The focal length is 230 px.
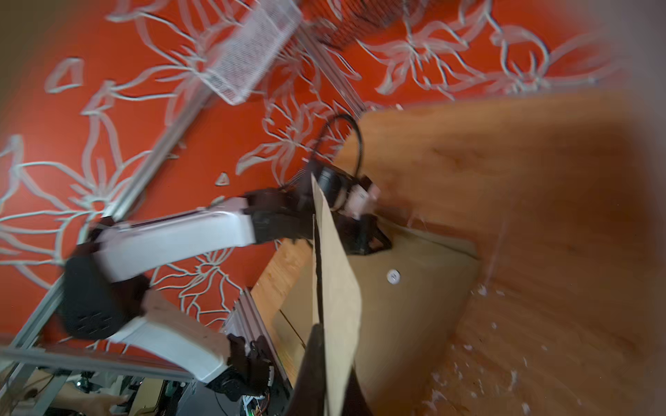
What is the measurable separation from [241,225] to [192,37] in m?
0.534

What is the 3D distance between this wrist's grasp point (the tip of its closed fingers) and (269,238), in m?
0.279

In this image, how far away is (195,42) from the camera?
1.945 ft

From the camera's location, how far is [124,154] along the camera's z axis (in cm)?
56.5

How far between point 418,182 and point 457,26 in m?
0.297

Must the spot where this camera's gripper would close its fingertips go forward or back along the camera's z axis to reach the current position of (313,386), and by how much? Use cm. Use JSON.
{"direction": "back", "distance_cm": 3.1}

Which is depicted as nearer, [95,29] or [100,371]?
[95,29]

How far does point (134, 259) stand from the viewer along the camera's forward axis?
0.992 feet

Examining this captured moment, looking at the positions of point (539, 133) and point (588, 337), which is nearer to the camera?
point (588, 337)

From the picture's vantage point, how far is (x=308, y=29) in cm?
69.8

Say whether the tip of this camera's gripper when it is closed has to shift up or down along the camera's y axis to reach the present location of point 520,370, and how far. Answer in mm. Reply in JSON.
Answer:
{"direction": "down", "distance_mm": 137}

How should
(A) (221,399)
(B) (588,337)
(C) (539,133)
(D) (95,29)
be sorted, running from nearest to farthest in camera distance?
(B) (588,337)
(C) (539,133)
(D) (95,29)
(A) (221,399)

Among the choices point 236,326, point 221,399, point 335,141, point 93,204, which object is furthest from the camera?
point 335,141

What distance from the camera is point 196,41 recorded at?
23.36 inches

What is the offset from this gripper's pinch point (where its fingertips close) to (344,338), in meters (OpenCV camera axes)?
(0.005, -0.012, -0.023)

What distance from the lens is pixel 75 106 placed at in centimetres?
50.5

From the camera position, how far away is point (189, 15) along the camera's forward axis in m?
0.576

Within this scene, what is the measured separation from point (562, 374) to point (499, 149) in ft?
1.088

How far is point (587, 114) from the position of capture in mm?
368

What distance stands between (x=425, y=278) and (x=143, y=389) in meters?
0.997

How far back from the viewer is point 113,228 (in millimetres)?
315

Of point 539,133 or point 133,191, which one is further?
point 133,191

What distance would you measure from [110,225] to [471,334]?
0.524 meters

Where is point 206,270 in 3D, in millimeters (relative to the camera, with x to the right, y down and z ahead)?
(-371, 196, 724)

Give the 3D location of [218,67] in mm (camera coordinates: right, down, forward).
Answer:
(-236, -278, 512)

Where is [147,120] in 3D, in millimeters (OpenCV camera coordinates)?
(-441, -191, 576)

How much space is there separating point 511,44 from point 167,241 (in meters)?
0.657
